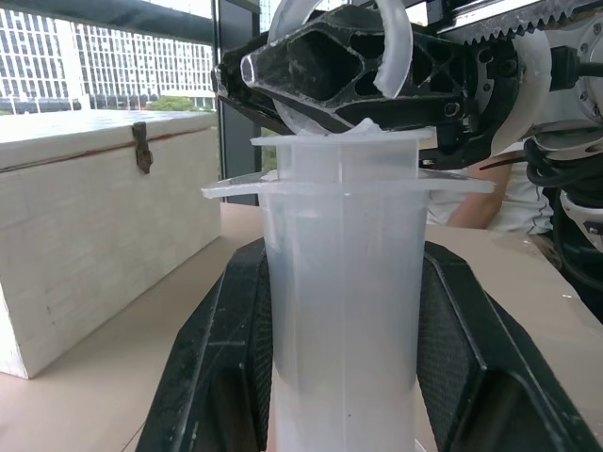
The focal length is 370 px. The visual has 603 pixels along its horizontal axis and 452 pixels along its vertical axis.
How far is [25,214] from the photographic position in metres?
0.258

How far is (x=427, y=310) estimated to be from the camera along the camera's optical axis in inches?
3.05

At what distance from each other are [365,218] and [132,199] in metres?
0.333

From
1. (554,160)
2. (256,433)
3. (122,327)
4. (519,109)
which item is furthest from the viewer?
(122,327)

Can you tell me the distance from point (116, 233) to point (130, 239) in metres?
0.020

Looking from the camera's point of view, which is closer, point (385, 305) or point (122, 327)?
point (385, 305)

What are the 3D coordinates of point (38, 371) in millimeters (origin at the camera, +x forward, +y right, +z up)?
(282, -203, -114)

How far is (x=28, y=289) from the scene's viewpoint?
0.268 m

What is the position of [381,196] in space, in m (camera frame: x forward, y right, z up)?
(0.070, 0.015, 0.005)

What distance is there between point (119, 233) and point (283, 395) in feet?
1.002

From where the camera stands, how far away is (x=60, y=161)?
0.908ft

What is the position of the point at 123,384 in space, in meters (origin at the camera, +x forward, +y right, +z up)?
(0.273, -0.132, -0.120)

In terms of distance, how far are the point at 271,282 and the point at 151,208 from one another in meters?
0.334

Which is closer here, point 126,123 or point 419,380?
point 419,380

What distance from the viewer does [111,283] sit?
0.344 meters

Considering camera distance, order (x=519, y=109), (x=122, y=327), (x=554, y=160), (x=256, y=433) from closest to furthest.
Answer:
1. (x=256, y=433)
2. (x=519, y=109)
3. (x=554, y=160)
4. (x=122, y=327)

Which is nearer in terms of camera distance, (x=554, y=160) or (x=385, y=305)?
(x=385, y=305)

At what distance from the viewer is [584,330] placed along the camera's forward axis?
0.353 m

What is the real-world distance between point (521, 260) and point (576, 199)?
0.288 meters

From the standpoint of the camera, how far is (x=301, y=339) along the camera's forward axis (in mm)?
80

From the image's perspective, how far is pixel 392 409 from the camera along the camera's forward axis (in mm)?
82

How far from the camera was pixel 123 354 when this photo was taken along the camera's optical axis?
30.3 cm

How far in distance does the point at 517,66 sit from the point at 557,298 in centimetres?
38.4
